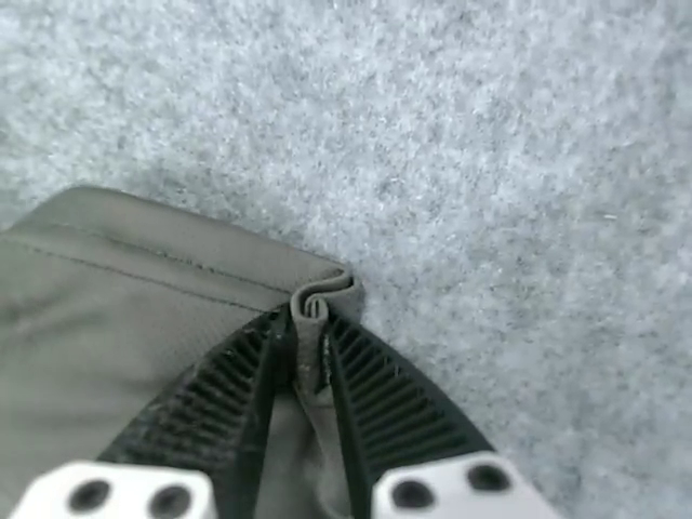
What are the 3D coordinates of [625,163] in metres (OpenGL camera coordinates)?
(0.083, 0.026, -0.143)

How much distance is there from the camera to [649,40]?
0.139 m

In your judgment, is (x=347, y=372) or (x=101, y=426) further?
(x=101, y=426)

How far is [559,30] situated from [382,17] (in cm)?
5.0

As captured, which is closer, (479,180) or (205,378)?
(205,378)

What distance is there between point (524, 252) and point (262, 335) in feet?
0.266

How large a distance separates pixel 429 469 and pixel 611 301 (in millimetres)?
98

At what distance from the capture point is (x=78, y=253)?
0.132 metres

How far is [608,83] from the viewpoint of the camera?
0.140 metres

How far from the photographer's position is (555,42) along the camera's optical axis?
0.456 ft

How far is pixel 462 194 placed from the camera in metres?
0.145

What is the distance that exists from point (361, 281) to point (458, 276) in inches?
1.15

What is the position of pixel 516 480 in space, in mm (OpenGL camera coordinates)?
(27, -35, -77)

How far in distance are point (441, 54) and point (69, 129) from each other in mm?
110

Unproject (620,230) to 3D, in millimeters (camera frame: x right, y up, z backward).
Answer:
(82, 7, -145)

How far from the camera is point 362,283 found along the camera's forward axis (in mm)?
149

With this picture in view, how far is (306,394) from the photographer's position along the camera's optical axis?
13.4cm

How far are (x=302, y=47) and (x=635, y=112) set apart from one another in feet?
0.319

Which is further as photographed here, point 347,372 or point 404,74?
point 404,74

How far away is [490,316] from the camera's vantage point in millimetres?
149

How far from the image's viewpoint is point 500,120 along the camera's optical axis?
0.466 feet
